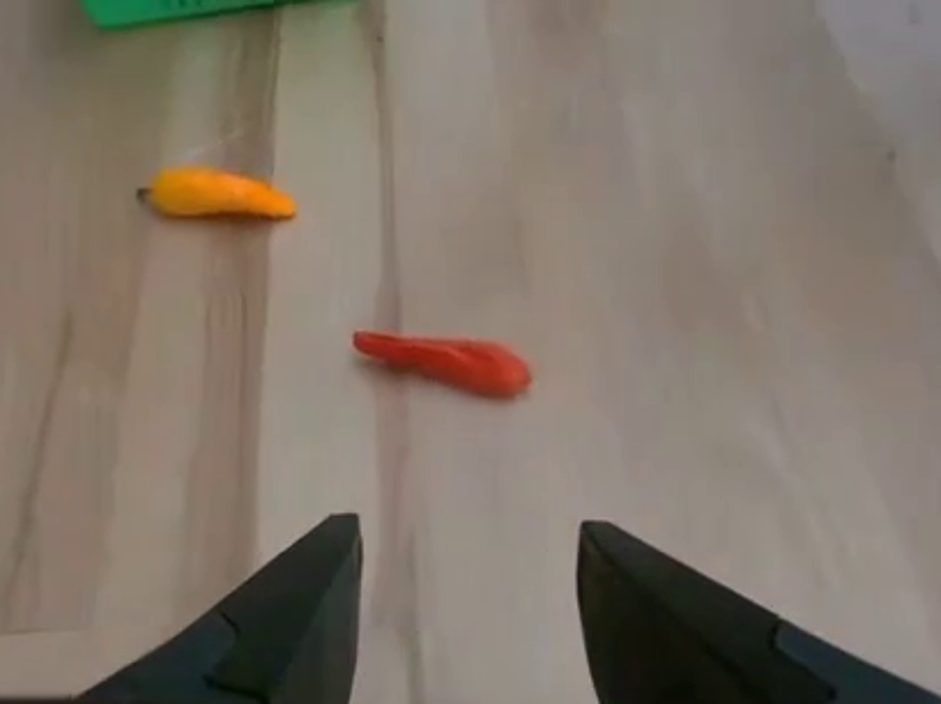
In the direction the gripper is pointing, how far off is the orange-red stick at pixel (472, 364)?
13.2 centimetres.
